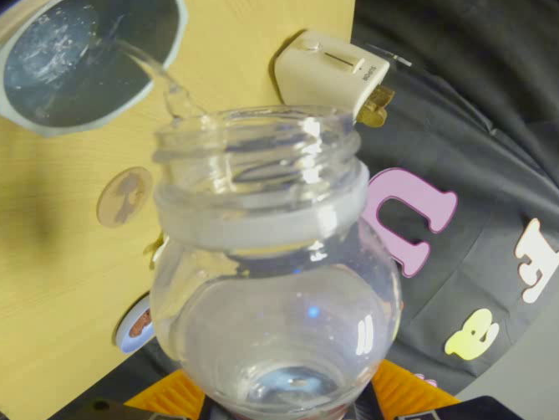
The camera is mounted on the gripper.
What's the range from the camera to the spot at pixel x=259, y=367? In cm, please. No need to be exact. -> 6 cm
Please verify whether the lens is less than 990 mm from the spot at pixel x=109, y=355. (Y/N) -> Y
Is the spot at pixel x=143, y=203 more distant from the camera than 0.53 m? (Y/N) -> N
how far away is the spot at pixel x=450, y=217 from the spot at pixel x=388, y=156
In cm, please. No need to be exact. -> 31 cm
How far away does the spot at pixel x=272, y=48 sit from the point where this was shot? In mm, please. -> 369 mm
